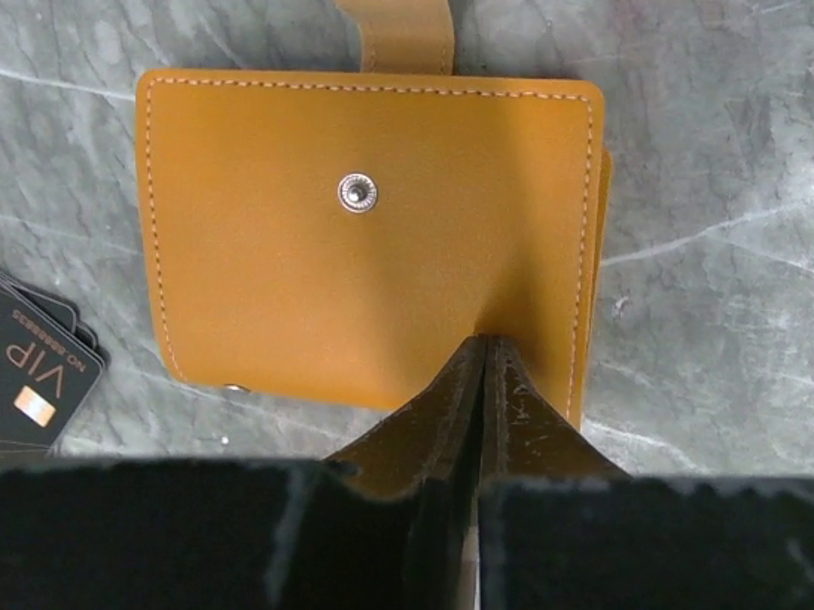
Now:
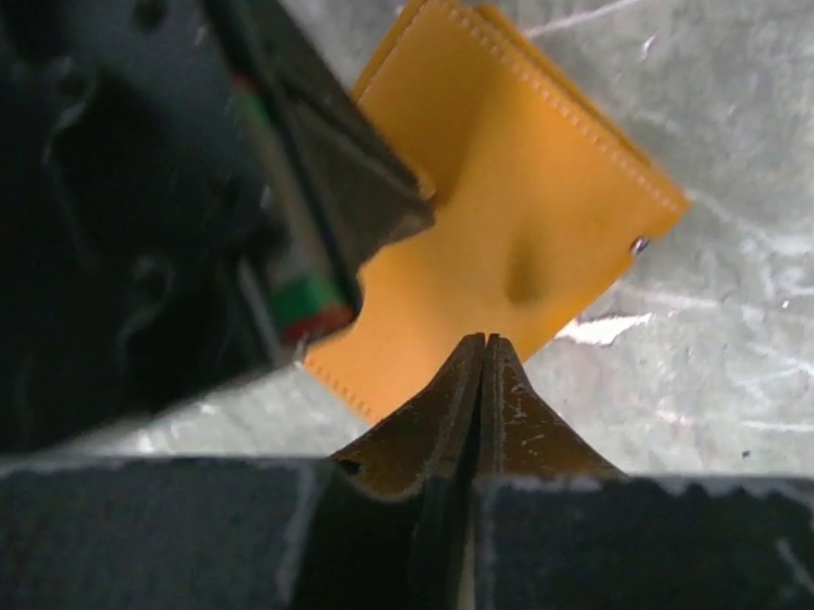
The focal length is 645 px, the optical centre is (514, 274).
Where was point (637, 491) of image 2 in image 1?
on the gripper
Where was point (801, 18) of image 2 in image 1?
[767, 294]
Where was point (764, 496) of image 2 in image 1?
on the gripper
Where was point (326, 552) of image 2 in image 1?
on the gripper
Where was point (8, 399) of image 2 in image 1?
moved
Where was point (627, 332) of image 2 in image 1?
hidden
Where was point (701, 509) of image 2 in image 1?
on the gripper
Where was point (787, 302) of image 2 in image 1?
hidden
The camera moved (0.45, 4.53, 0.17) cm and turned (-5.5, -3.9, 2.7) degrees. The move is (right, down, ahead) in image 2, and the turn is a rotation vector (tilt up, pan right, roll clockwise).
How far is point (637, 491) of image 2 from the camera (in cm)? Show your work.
Match in image 1: it moves with the camera, so can't triangulate
Depth by eye ≈ 3.3 cm
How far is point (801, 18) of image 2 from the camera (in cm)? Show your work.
Match in image 1: (767, 294)
Lens distortion: small
Without the rotation = (767, 294) rotated by (5.5, 3.9, -2.7) degrees = (819, 218)
Parallax in y = 218 − 18 = 200 px
Pixels from centre = 218 − 274 = -56 px
Depth = (focal length × move down − pixels from centre × move ahead) ÷ parallax = (645 × 4.53 − (-56) × 0.17) ÷ 200 = (2921.85 − (-9.52)) ÷ 200 = 2931.37 ÷ 200 = 14.7 cm
